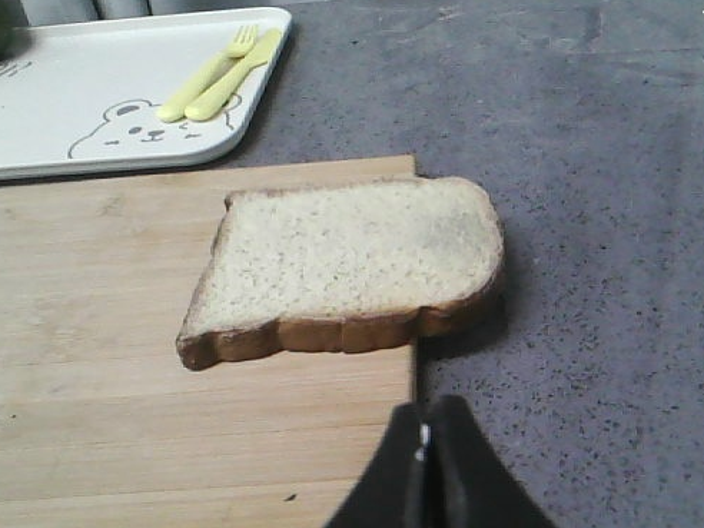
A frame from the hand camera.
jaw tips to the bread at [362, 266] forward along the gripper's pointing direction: 0.19 meters
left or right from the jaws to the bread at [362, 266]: left
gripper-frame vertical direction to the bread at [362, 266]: down
